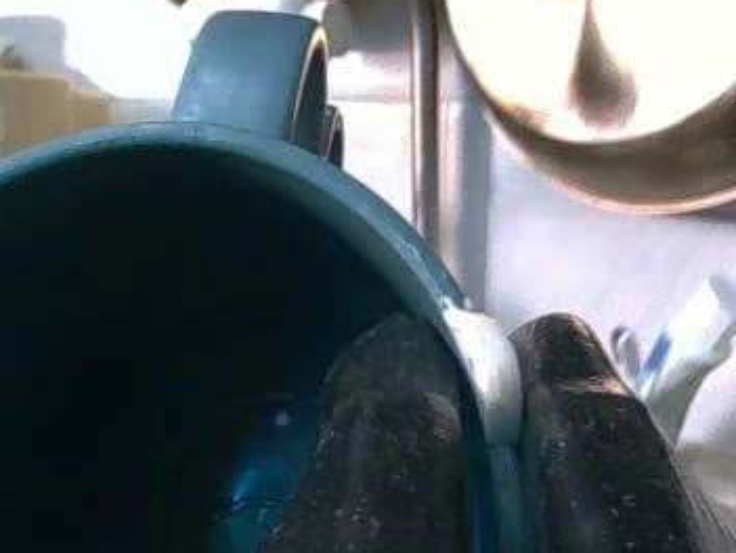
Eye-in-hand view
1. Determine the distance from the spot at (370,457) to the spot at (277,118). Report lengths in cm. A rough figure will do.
6cm.
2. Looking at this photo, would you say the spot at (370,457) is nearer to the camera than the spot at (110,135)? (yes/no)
Yes.
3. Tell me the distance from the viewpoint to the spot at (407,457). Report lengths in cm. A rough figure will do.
6cm.
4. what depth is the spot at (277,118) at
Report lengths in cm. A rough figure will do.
11cm.
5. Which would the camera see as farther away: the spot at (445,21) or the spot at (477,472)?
The spot at (445,21).
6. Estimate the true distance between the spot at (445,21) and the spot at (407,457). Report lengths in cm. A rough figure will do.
46cm.
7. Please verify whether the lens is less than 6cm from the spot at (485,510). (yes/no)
No.
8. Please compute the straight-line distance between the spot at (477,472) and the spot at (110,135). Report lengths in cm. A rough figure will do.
5cm.
